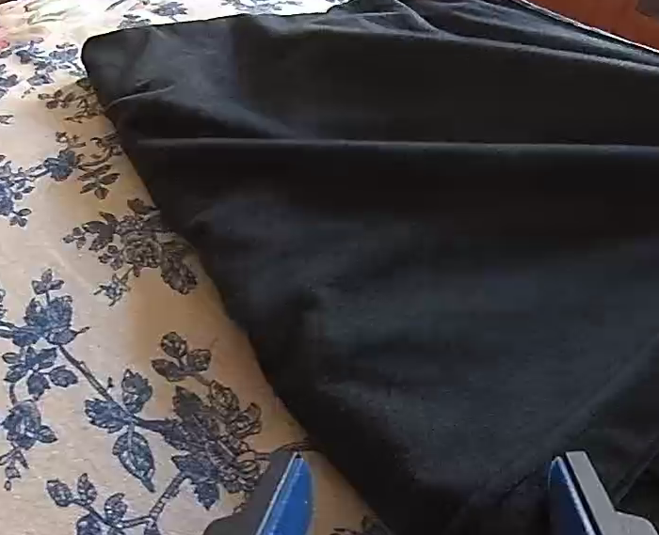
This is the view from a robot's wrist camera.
(1) Depth of the black garment at (440, 222) from the viewer (cm)?
Solution: 18.3 cm
